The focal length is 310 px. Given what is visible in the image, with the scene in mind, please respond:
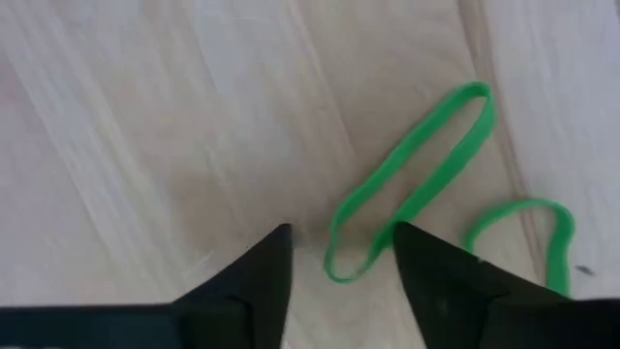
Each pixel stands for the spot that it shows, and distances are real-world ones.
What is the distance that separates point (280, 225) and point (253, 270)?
0.108ft

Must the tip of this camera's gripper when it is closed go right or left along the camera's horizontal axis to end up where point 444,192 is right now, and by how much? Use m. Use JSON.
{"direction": "right", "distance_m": 0.033}

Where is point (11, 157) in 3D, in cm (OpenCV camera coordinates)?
(-9.9, -0.7, 10.2)

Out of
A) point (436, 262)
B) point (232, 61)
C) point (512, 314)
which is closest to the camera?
point (512, 314)

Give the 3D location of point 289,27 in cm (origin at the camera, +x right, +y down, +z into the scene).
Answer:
(-0.7, -4.6, 9.6)

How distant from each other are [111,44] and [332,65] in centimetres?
6.9

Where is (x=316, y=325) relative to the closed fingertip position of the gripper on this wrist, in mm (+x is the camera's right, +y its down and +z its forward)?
(-9, 33, 1)

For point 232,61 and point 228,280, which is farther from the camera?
point 232,61

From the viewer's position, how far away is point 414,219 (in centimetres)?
10.5

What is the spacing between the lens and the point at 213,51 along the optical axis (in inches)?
3.83

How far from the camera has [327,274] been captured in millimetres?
108

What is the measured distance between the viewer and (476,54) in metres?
0.098

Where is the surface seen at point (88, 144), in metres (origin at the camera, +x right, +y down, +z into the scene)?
(-0.073, -0.011, 0.102)

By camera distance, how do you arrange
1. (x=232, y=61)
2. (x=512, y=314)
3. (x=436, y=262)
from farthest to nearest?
(x=232, y=61) > (x=436, y=262) > (x=512, y=314)

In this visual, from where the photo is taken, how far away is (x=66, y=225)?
0.105m

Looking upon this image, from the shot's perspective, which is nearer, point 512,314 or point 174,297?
point 512,314

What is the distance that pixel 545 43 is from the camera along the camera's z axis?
0.097 metres

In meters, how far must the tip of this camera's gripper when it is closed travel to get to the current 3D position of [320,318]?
0.031

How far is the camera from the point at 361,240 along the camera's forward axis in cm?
10.6

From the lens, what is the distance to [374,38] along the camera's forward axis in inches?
3.81

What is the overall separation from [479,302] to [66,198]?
12.4cm

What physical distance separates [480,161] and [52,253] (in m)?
0.148

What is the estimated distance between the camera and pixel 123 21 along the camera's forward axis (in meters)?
0.096

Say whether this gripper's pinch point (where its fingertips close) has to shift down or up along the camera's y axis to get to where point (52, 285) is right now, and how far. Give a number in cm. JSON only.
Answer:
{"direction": "down", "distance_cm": 1.9}

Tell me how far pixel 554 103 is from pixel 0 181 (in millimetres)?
183

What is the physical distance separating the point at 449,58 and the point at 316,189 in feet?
0.193

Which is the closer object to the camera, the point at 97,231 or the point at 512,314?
the point at 512,314
